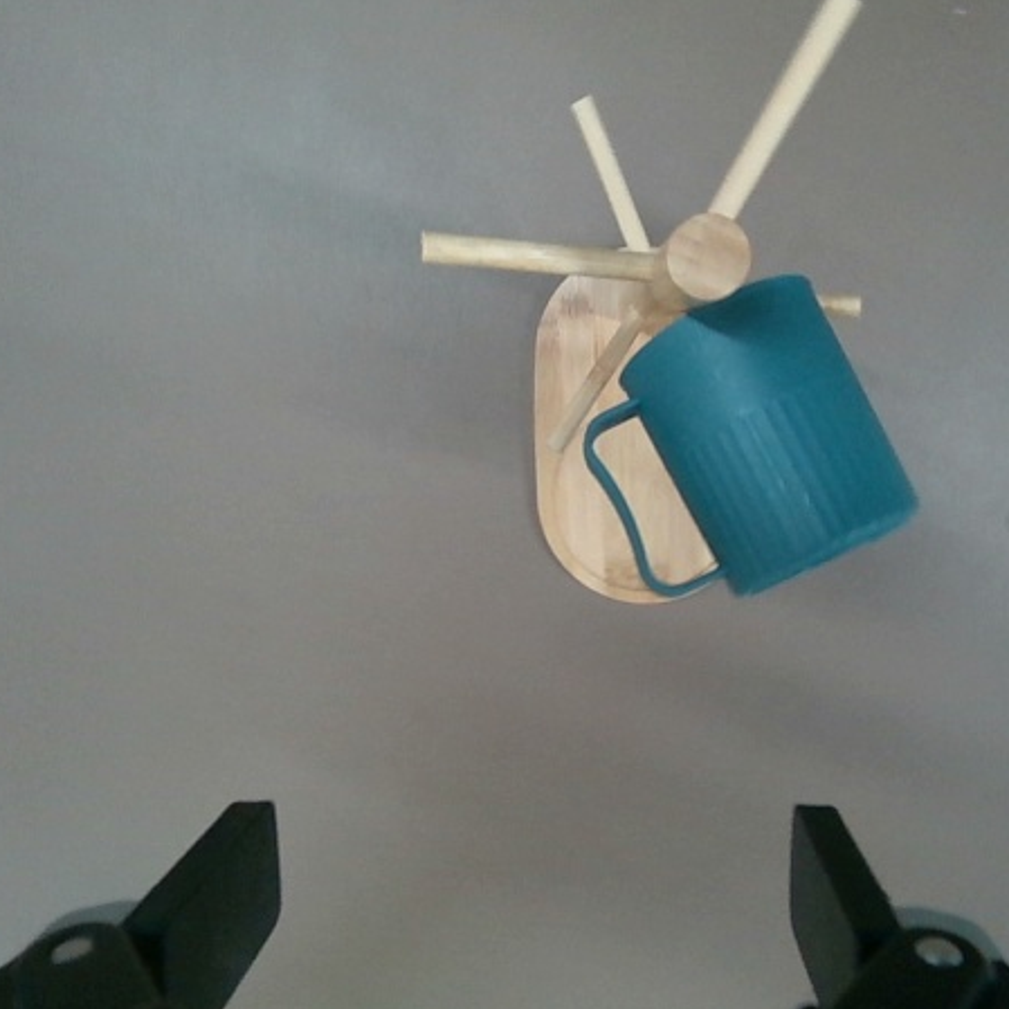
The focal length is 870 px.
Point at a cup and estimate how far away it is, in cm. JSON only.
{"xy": [749, 403], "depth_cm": 29.3}
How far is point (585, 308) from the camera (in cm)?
52.2
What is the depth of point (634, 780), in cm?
59.4
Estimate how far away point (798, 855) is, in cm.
14.5
